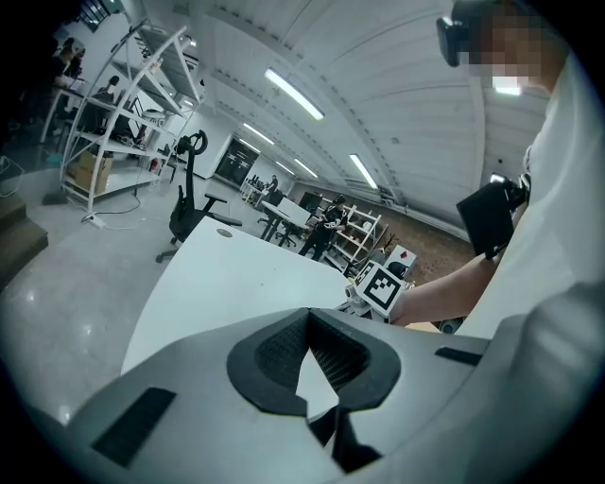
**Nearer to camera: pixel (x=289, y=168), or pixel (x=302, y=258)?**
pixel (x=302, y=258)

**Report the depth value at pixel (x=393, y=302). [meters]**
0.20 m

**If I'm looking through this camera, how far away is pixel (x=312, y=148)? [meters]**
3.82 m

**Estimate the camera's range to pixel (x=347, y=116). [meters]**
1.95 m

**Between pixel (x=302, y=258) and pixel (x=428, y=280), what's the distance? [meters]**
3.60 m

